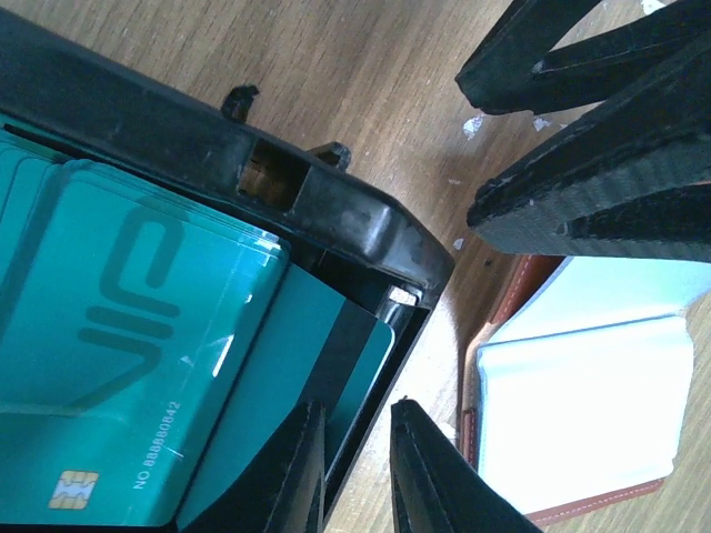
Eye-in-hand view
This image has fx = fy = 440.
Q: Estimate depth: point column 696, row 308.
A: Point column 696, row 308 sits about 18.7 cm away.
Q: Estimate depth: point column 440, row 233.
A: Point column 440, row 233 sits about 14.7 cm away.
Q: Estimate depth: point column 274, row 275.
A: Point column 274, row 275 sits about 11.2 cm away.
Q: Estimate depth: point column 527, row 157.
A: Point column 527, row 157 sits about 6.8 cm away.
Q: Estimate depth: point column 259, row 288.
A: Point column 259, row 288 sits about 11.1 cm away.
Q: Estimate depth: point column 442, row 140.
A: Point column 442, row 140 sits about 14.0 cm away.
